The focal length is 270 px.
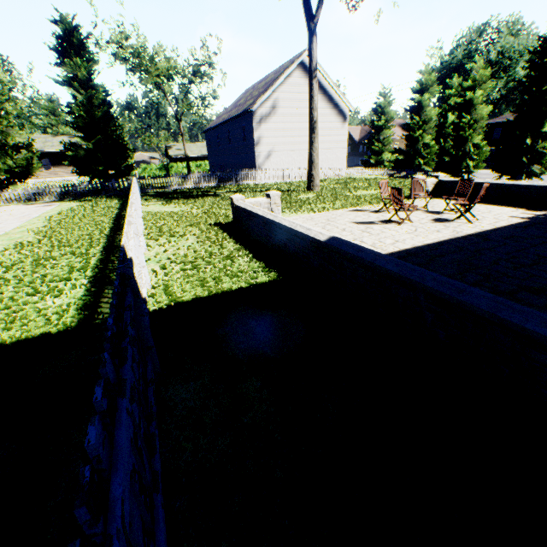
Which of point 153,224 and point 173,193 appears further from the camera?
point 173,193

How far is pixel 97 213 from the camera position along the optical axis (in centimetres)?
1350

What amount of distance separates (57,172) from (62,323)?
44554 millimetres

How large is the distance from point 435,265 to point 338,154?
25980 millimetres

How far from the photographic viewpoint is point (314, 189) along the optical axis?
17.3 m

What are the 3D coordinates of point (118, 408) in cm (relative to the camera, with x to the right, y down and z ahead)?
(-75, 65, 132)

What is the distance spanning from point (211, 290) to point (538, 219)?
10082 millimetres

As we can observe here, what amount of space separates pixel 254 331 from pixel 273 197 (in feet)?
22.9

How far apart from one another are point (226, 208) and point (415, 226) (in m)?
8.23

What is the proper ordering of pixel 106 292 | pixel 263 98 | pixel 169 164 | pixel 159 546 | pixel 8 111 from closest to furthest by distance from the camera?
pixel 159 546
pixel 106 292
pixel 263 98
pixel 169 164
pixel 8 111

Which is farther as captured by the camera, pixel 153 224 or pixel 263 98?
pixel 263 98

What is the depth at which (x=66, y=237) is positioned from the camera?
924 cm

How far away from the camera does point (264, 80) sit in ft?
94.4

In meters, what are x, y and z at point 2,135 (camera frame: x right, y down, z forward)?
(-18.93, -9.63, 19.08)

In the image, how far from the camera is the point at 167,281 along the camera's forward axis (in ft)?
17.9

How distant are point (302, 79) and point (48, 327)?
27.7 m

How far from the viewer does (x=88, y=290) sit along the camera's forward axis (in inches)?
211

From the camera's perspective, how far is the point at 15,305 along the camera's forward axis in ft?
16.0

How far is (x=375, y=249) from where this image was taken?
661 cm

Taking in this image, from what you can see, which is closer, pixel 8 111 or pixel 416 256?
pixel 416 256

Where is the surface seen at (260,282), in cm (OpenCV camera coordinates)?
(-25, 17, 520)

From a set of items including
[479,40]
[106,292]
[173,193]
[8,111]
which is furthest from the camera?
[479,40]

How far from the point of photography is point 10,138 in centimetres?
1900
